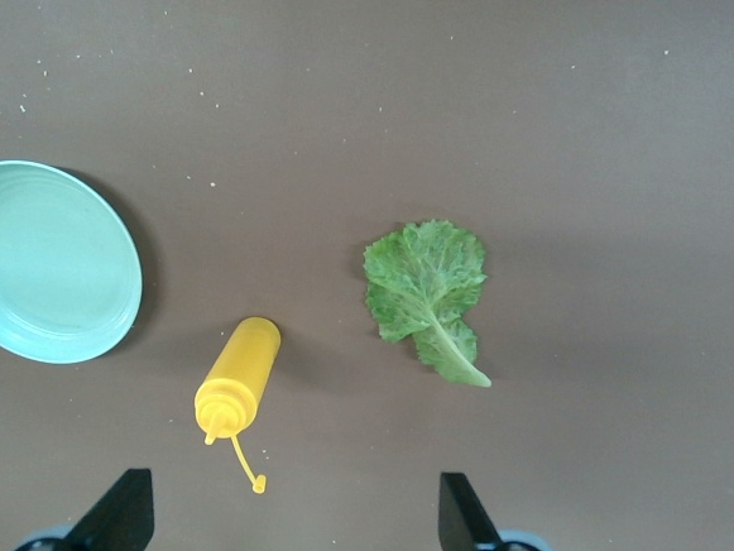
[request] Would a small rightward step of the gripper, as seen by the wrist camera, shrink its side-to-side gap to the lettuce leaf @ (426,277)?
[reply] yes
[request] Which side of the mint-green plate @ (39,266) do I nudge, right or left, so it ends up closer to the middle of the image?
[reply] left
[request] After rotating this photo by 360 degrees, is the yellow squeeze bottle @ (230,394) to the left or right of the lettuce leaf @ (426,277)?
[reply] left
